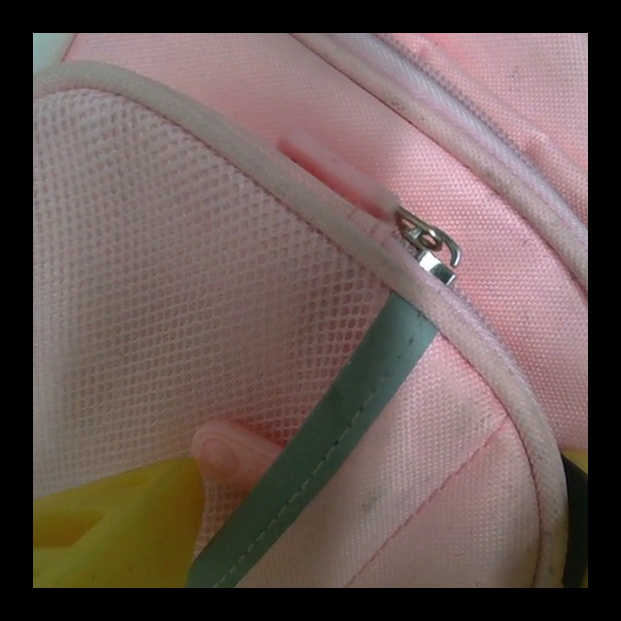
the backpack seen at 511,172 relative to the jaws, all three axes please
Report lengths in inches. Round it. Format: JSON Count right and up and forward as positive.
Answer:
{"right_in": 1, "up_in": 2, "forward_in": 1}
